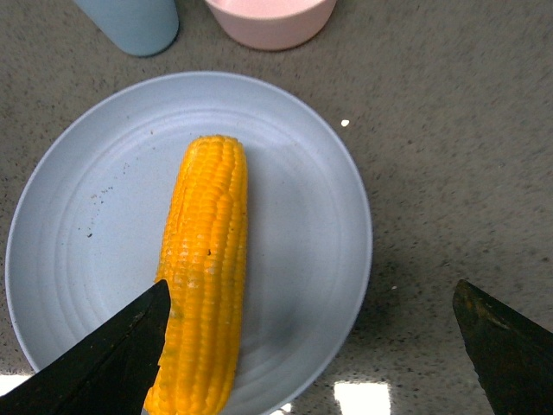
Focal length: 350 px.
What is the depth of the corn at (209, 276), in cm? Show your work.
Physical size ≈ 4.6 cm
Edges: (157, 272), (244, 280)
Size in pixels = √((244 − 157)² + (280 − 272)²) = 87 px
Depth = focal length × physical size / size in pixels = 350 × 4.6 / 87 = 18.5 cm
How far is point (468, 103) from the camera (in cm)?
25.0
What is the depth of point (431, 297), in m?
0.214
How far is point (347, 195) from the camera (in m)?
0.216
